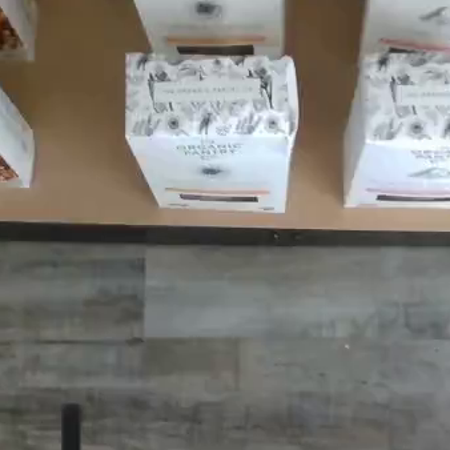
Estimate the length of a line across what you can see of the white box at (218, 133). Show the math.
True size ≈ 12.1 cm
Opposite edges: (126, 132), (294, 135)
Apparent size = √((294 − 126)² + (135 − 132)²) = 168 px
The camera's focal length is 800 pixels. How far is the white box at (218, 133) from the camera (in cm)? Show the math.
Distance from the camera = focal length × true size ÷ apparent size = 800 × 12.1 ÷ 168 = 57.6 cm
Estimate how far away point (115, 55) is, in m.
0.78
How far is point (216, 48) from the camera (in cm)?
72.8
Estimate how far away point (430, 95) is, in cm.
57.1
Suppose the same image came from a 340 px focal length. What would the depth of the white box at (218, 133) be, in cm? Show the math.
Distance from the camera = focal length × true size ÷ apparent size = 340 × 12.1 ÷ 168 = 24.5 cm
